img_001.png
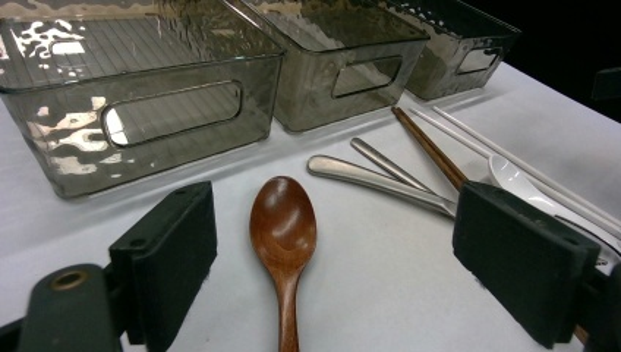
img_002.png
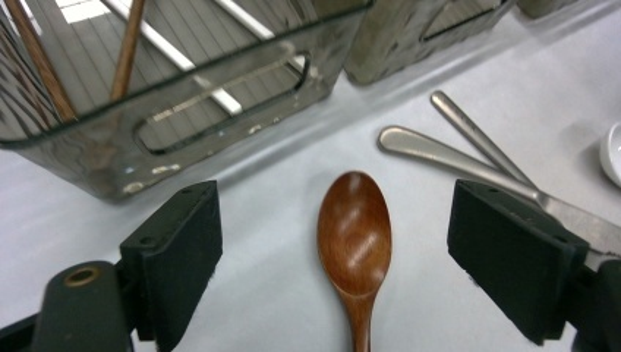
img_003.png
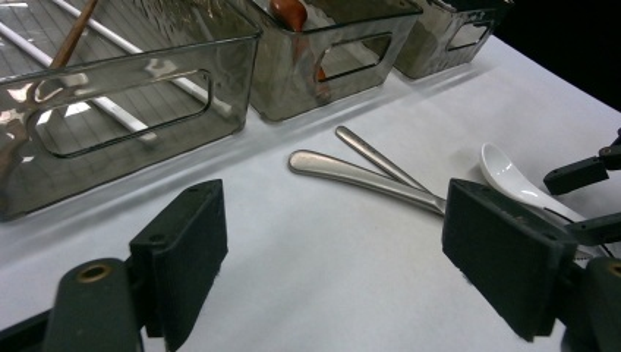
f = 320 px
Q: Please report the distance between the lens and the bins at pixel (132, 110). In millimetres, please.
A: 217 millimetres
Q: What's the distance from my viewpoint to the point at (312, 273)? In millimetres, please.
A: 180 millimetres
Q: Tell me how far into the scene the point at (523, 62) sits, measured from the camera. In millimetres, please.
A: 470 millimetres
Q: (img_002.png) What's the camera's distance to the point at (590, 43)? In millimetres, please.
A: 279 millimetres
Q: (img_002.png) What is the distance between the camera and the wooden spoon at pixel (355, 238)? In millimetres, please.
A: 167 millimetres
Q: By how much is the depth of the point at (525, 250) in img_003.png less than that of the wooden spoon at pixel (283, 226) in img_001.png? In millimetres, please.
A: 120 millimetres
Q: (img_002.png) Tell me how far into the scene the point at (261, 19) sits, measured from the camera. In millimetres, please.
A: 220 millimetres
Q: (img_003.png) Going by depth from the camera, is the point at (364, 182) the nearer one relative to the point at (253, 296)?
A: no
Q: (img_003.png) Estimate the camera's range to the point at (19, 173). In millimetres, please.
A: 140 millimetres
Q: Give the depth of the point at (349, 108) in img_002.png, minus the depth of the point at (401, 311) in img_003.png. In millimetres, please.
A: 31 millimetres
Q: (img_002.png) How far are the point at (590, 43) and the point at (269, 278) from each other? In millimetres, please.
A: 339 millimetres
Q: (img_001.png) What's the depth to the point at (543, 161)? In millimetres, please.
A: 335 millimetres
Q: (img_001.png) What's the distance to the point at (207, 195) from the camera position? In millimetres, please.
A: 92 millimetres
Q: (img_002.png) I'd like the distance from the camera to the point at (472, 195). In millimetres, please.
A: 86 millimetres
